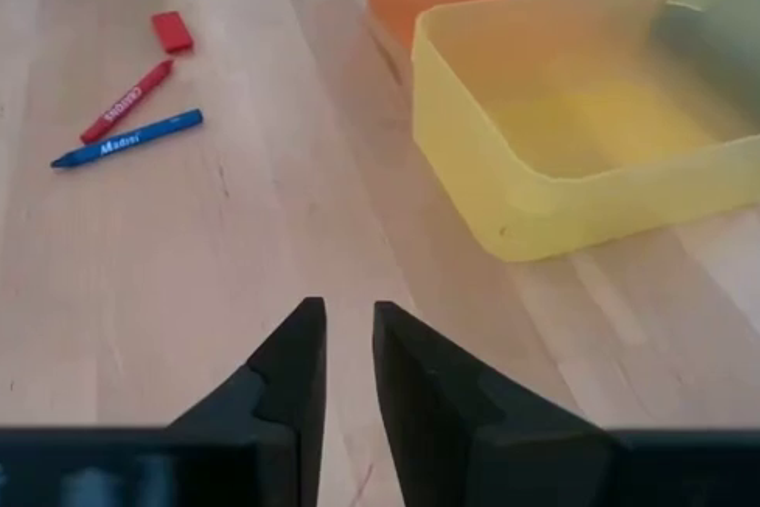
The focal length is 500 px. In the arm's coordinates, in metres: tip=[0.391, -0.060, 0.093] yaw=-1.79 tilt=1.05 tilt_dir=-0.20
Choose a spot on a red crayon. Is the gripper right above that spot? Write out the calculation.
Red crayon: at (128, 101)
Going straight down, the gripper lands at: (344, 461)
Error right in the picture ≈ -0.125 m
Error up in the picture ≈ 0.206 m
Picture right, in the arm's axes = (cos(yaw), sin(yaw)) = (cos(-1.79), sin(-1.79)) = (-0.217, -0.976)
Picture up, in the arm's axes = (-sin(yaw), cos(yaw)) = (0.976, -0.217)
Move = error right × picture right + error up × picture up = -0.125 × (-0.217, -0.976) + 0.206 × (0.976, -0.217) = (0.228, 0.077) m
Goal = tip + move = (0.391, -0.060) + (0.228, 0.077) = (0.619, 0.017) m
Length of the move = √(0.228² + 0.077²) = 0.241 m
Lined up (within 0.02 m)? 0.241 ≥ 0.02, so no
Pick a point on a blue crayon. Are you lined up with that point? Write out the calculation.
Blue crayon: at (128, 137)
Going straight down, the gripper lands at: (344, 461)
Error right in the picture ≈ -0.116 m
Error up in the picture ≈ 0.172 m
Picture right, in the arm's axes = (cos(yaw), sin(yaw)) = (cos(-1.79), sin(-1.79)) = (-0.217, -0.976)
Picture up, in the arm's axes = (-sin(yaw), cos(yaw)) = (0.976, -0.217)
Move = error right × picture right + error up × picture up = -0.116 × (-0.217, -0.976) + 0.172 × (0.976, -0.217) = (0.193, 0.076) m
Goal = tip + move = (0.391, -0.060) + (0.193, 0.076) = (0.584, 0.016) m
Length of the move = √(0.193² + 0.076²) = 0.207 m
Lined up (within 0.02 m)? 0.207 ≥ 0.02, so no
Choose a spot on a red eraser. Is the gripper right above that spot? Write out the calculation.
Red eraser: at (173, 30)
Going straight down, the gripper lands at: (344, 461)
Error right in the picture ≈ -0.109 m
Error up in the picture ≈ 0.284 m
Picture right, in the arm's axes = (cos(yaw), sin(yaw)) = (cos(-1.79), sin(-1.79)) = (-0.217, -0.976)
Picture up, in the arm's axes = (-sin(yaw), cos(yaw)) = (0.976, -0.217)
Move = error right × picture right + error up × picture up = -0.109 × (-0.217, -0.976) + 0.284 × (0.976, -0.217) = (0.301, 0.045) m
Goal = tip + move = (0.391, -0.060) + (0.301, 0.045) = (0.692, -0.015) m
Length of the move = √(0.301² + 0.045²) = 0.304 m
Lined up (within 0.02 m)? 0.304 ≥ 0.02, so no
